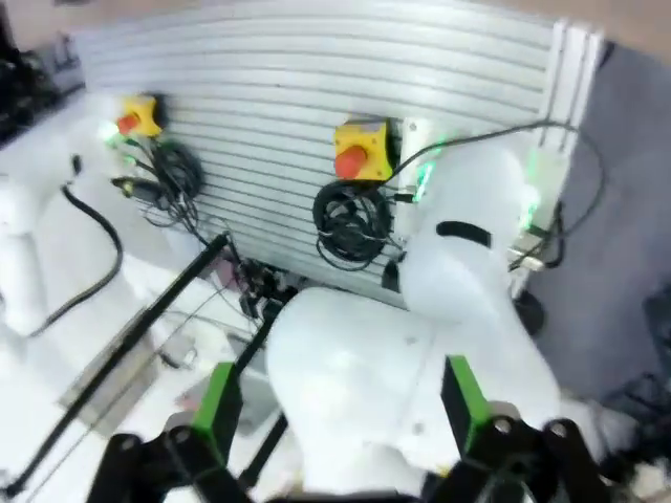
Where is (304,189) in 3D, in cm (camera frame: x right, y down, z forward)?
(-5.8, -13.3, 70.4)

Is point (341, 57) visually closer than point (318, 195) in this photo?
Yes

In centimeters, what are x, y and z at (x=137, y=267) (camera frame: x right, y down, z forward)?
(-59.6, 2.3, 104.8)

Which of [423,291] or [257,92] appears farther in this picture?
[257,92]

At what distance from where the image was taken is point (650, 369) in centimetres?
145.4

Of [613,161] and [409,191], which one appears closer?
[409,191]

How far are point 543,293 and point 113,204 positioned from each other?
5.581 ft

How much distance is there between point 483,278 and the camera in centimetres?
33.0

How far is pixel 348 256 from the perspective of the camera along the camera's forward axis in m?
0.71

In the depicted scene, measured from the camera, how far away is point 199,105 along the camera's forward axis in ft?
2.19

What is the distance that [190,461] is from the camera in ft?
0.29

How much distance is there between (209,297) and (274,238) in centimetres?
31.8

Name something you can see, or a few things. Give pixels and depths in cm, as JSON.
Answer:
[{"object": "ribbed grey panel", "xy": [315, 74], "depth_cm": 53.2}]

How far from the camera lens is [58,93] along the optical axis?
6.615 feet

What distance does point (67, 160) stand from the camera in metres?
0.65

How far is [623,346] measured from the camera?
1.47 m

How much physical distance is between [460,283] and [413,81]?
11.96 inches

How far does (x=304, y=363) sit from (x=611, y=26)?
38.7 cm
